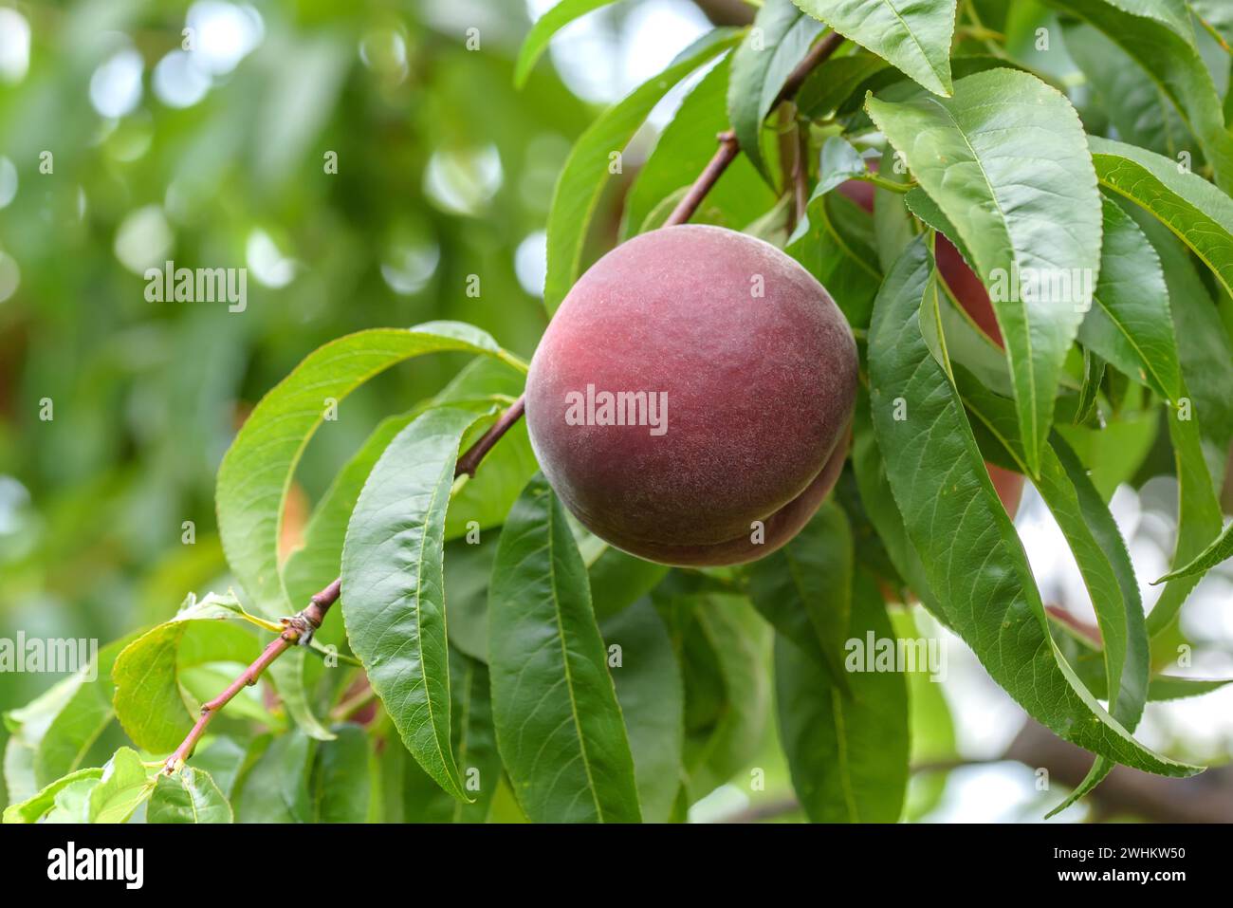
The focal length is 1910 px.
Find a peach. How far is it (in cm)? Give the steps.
Location: (694, 398)
Opposite edges: (654, 560), (734, 232)
Size in pixels = √((734 - 654)² + (560 - 232)²) = 338 px
Real size ≈ 6.8 cm
Depth = focal length × real size / size in pixels = 1910 × 6.8 / 338 = 38.4 cm
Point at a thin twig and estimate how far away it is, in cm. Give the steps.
Location: (491, 434)
Opposite edges: (171, 772), (842, 38)
Size in pixels = √((842 - 171)² + (772 - 38)²) = 994 px
Real size ≈ 22.0 cm
Depth = focal length × real size / size in pixels = 1910 × 22.0 / 994 = 42.3 cm
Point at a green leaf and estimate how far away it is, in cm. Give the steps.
Location: (973, 527)
Opposite edges: (880, 294), (1117, 760)
Size in pixels = √((1117 - 880)² + (760 - 294)²) = 523 px
Real size ≈ 10.2 cm
Depth = focal length × real size / size in pixels = 1910 × 10.2 / 523 = 37.3 cm
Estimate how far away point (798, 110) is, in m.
0.431
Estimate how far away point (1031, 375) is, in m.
0.325
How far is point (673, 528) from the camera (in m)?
0.391
